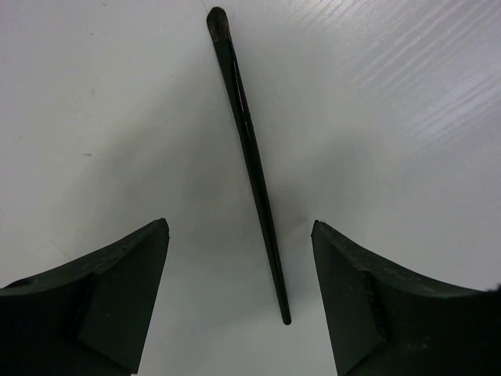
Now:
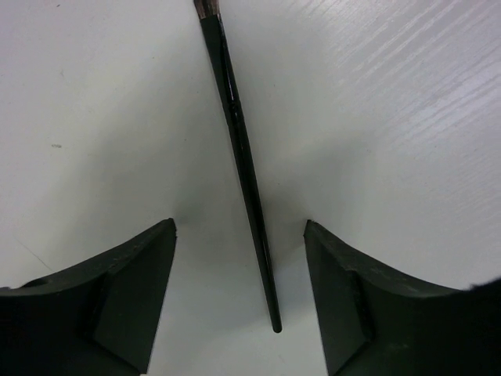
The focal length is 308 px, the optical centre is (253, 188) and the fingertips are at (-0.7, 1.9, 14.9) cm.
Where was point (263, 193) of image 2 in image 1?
[272, 193]
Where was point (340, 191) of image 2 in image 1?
[343, 190]
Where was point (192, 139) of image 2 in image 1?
[206, 146]
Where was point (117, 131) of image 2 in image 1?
[137, 138]
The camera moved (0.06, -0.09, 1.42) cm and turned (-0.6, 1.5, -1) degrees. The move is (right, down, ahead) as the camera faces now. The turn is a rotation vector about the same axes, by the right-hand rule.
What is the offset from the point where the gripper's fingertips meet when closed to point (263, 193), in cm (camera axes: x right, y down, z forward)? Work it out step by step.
Match in image 1: (272, 193)
Lens distortion: small
Corrected for the turn = (272, 193) rotated by (0.6, -1.5, 1) degrees = (264, 190)
Disparity in y = 190 − 193 = -3 px, too small to triangulate
Depth ≈ 14.5 cm
Right of the camera = (x − centre x) × depth ÷ focal length = (263 − 253) × 14.5 ÷ 308 = 0.5 cm
Down from the camera = (y − centre y) × depth ÷ focal length = (193 − 188) × 14.5 ÷ 308 = 0.2 cm
From the fingertips = (right, down, depth) − fingertips = (0.5, 0.2, 14.5) − (-0.7, 1.9, 14.9) = (1.2, -1.7, -0.4) cm
Would the fingertips close on that exact spot? maybe
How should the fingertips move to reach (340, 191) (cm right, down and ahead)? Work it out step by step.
Match in image 1: (343, 190)
Lens distortion: small
Corrected for the turn = (343, 190) rotated by (0.6, -1.5, 1) degrees = (334, 188)
Disparity in x = 334 − 340 = -6 px, too small to triangulate
Depth ≈ 14.2 cm
Right of the camera = (x − centre x) × depth ÷ focal length = (340 − 253) × 14.2 ÷ 308 = 4.0 cm
Down from the camera = (y − centre y) × depth ÷ focal length = (191 − 188) × 14.2 ÷ 308 = 0.1 cm
From the fingertips = (right, down, depth) − fingertips = (4.0, 0.1, 14.2) − (-0.7, 1.9, 14.9) = (4.7, -1.8, -0.7) cm
Would the fingertips close on that exact spot? maybe
